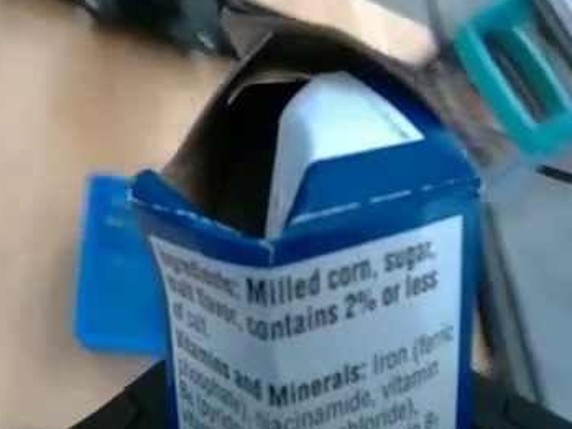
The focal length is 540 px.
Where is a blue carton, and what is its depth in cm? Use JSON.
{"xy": [319, 291], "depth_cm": 4.9}
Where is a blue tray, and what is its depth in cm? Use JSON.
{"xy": [119, 316], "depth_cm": 37.2}
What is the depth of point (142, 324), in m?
0.38
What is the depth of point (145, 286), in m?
0.39
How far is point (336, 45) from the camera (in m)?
0.07
